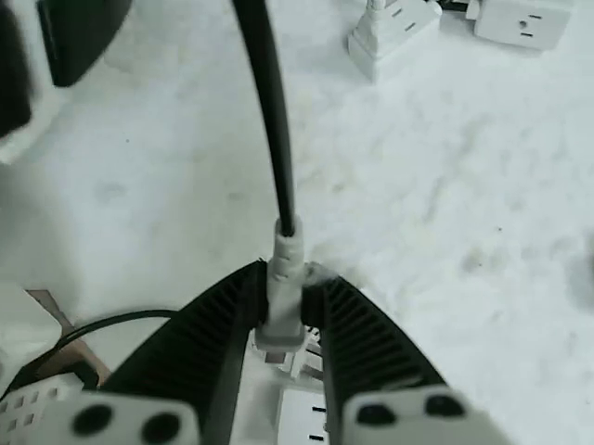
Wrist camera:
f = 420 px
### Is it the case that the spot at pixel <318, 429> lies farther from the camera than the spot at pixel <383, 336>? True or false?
True.

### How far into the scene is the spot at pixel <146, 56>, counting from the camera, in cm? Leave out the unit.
26.4

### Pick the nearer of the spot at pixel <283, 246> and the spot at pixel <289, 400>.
spot at pixel <283, 246>

